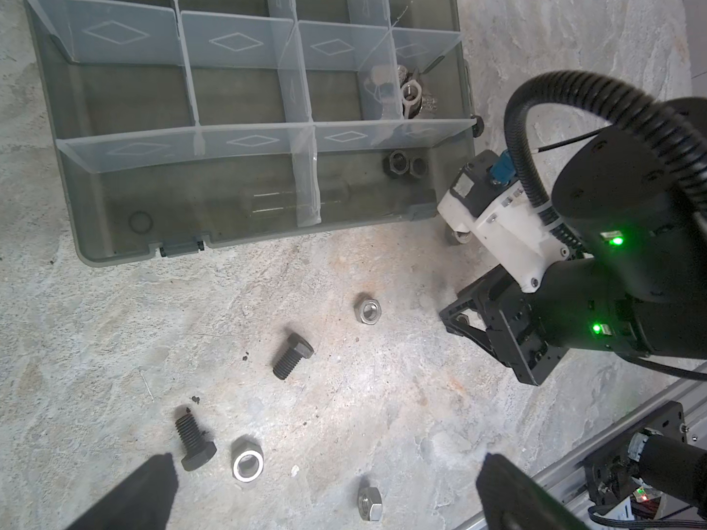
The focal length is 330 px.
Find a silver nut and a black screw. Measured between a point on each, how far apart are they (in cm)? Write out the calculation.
Silver nut: pixel (370, 499), depth ≈ 28.6 cm
Black screw: pixel (199, 448), depth ≈ 24.1 cm
Difference across the image ≈ 14.6 cm
Depth difference = 28.6 - 24.1 = 4.5 cm
Distance = √(difference across the image² + depth difference²) = √(14.6² + 4.5²) = 15.3 cm
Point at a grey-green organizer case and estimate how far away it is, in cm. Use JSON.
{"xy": [222, 84], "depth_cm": 25.4}
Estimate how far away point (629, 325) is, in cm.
18.8
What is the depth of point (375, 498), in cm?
28.8
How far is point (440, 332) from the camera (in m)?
0.332
